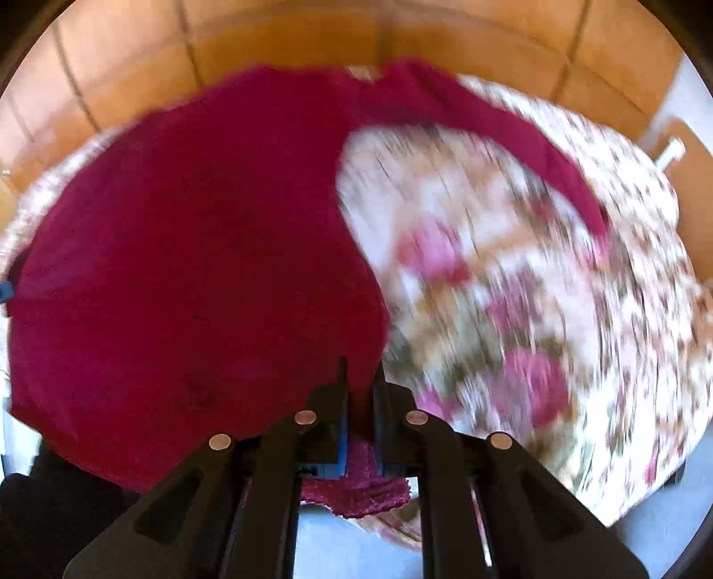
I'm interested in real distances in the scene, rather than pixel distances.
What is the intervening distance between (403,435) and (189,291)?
0.452ft

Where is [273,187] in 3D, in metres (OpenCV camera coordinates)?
(-0.052, -0.072, 0.161)

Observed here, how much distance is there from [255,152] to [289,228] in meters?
0.073

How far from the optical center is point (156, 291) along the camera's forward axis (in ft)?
0.455

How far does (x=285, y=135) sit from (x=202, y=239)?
0.319ft

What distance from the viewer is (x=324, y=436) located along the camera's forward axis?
7.0cm

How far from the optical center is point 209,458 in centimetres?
5.5

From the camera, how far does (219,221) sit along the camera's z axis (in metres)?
0.153

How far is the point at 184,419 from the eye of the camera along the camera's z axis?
0.391 feet

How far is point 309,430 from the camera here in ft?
0.223

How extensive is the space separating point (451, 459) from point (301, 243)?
0.131 metres

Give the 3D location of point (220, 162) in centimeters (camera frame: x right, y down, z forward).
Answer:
(-9.7, -10.0, 16.5)

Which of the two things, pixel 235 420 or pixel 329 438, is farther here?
pixel 235 420

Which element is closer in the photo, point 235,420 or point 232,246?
point 235,420

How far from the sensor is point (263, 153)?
6.60 inches

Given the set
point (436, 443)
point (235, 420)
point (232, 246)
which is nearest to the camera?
point (436, 443)

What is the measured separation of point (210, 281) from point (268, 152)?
0.100m

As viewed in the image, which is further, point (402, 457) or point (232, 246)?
point (232, 246)

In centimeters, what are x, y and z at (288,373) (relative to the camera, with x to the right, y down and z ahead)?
(-3.3, 3.6, 12.9)

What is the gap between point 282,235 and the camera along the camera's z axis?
0.499 feet

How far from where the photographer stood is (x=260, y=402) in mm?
125

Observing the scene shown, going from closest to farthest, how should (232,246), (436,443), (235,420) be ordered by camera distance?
1. (436,443)
2. (235,420)
3. (232,246)
